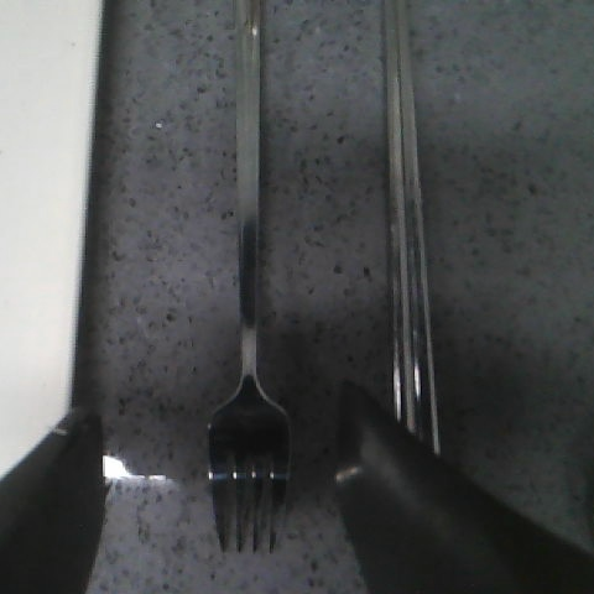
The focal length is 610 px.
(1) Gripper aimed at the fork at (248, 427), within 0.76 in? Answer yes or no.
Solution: No
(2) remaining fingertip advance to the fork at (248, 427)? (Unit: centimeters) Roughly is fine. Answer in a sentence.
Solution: For the fingertips to be even with the fork at (248, 427), the arm must advance 6 cm.
